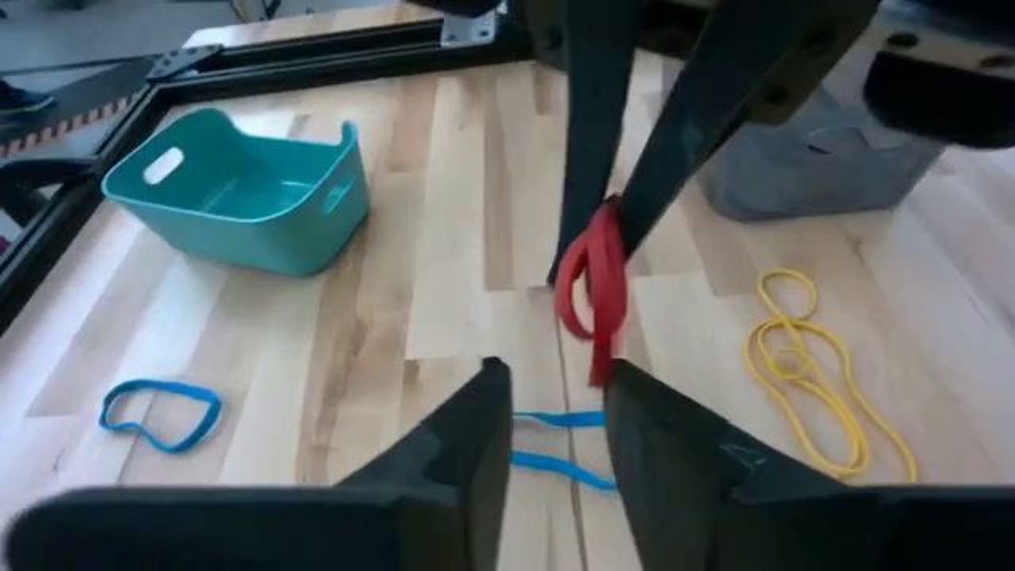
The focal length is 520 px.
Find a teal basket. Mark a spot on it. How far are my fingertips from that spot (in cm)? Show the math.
Where the fingertips would meet: at (559, 380), depth ≈ 11.0 cm
Teal basket: at (251, 200), depth ≈ 39.2 cm
Ahead = object depth − fingertip depth = 39.2 − 11.0 = 28.2 cm
Right of the fingertips ≈ -21.0 cm
Down from the fingertips ≈ -8.8 cm
Straight-line distance = √(ahead² + right² + down²) = √(28.2² + (-21.0)² + (-8.8)²) = 36.2 cm
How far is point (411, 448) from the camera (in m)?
0.067
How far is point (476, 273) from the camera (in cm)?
32.0
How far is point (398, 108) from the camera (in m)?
0.455
